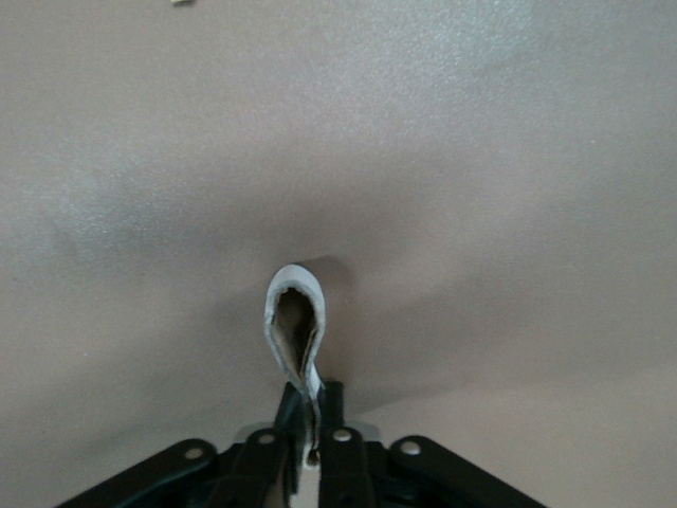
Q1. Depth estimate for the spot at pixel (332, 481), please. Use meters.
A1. approx. 0.091 meters

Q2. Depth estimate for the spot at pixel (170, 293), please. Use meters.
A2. approx. 0.149 meters

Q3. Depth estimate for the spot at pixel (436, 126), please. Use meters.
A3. approx. 0.131 meters

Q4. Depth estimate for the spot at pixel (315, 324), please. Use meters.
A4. approx. 0.141 meters

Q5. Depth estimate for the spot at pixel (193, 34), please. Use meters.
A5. approx. 0.124 meters

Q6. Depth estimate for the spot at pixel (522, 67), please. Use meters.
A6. approx. 0.126 meters

